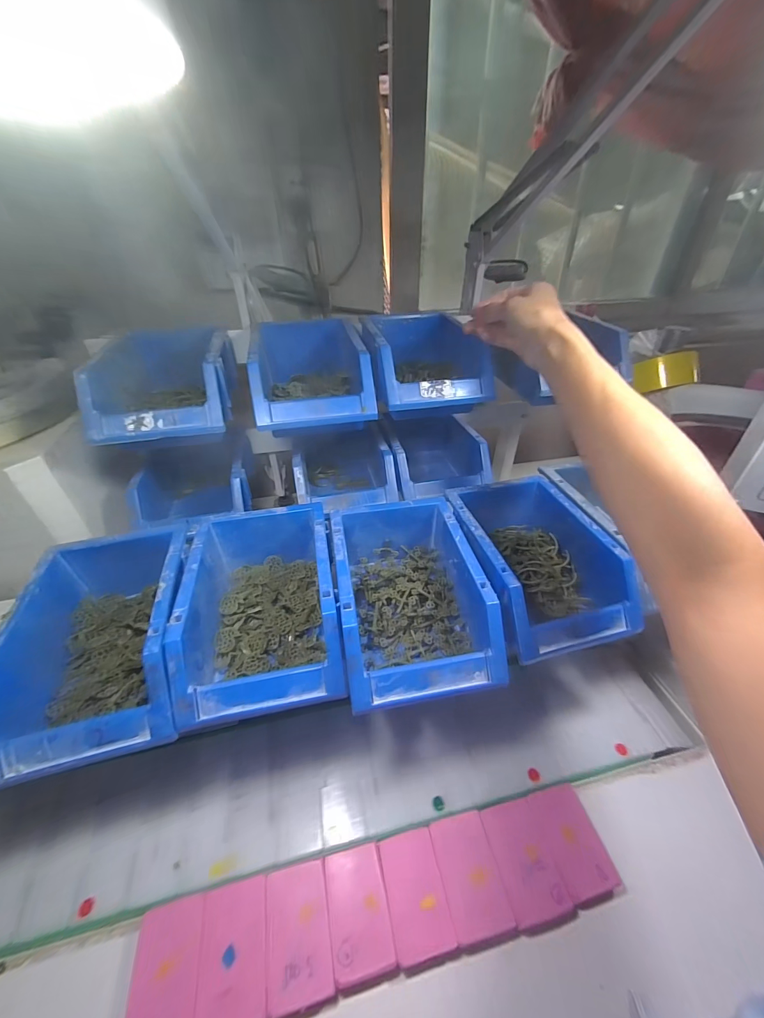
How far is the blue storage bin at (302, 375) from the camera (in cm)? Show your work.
Edge pixels: (248, 376), (373, 377)
True size ≈ 14.5 cm
Apparent size = √((373 - 248)² + (377 - 376)²) = 125 px
Focal length ≈ 370 px
Distance from the camera = focal length · true size / apparent size = 370 · 14.5 / 125 = 42.9 cm
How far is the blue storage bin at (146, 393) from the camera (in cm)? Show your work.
Edge pixels: (74, 386), (233, 386)
True size ≈ 17.1 cm
Apparent size = 233 - 74 = 159 px
Distance from the camera = focal length · true size / apparent size = 370 · 17.1 / 159 = 39.8 cm
